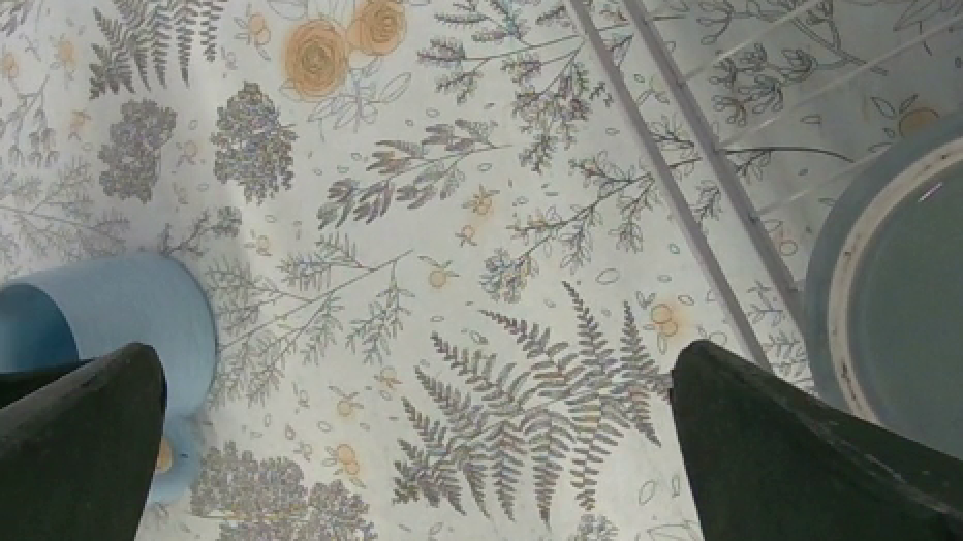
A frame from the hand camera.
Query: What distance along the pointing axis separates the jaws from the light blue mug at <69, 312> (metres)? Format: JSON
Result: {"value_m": 0.172}
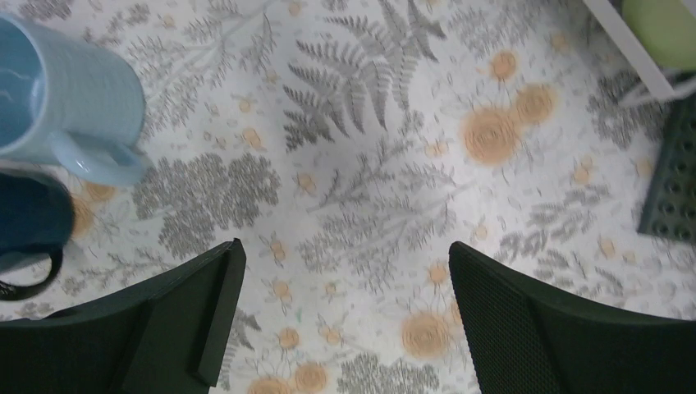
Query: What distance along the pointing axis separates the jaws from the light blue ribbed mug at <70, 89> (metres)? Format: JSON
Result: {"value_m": 0.122}
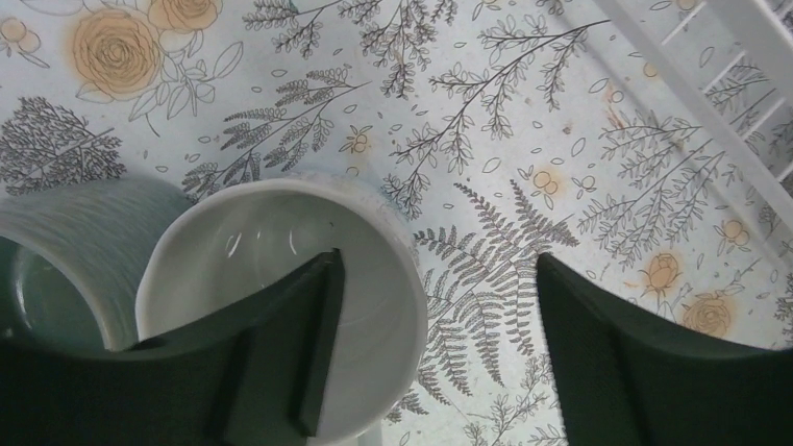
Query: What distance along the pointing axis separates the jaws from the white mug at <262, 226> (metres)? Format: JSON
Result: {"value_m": 0.049}
